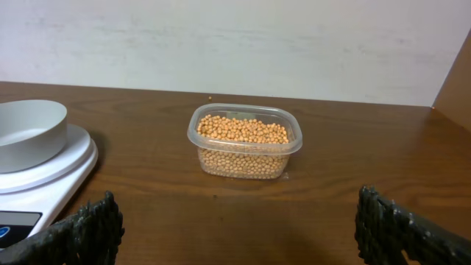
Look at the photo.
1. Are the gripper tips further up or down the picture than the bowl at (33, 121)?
Down.
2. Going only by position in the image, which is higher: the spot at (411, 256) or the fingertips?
The fingertips.
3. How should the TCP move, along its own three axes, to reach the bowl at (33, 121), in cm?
Left: 28.7 centimeters, down: 5.6 centimeters, forward: 23.9 centimeters.
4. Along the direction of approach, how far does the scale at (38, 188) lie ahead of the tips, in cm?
15.4 centimeters.
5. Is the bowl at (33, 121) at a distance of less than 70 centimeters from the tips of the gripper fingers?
Yes.
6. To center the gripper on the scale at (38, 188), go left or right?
Left.
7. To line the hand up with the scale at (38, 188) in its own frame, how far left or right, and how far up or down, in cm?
Left: 23.3 centimeters, down: 10.8 centimeters.
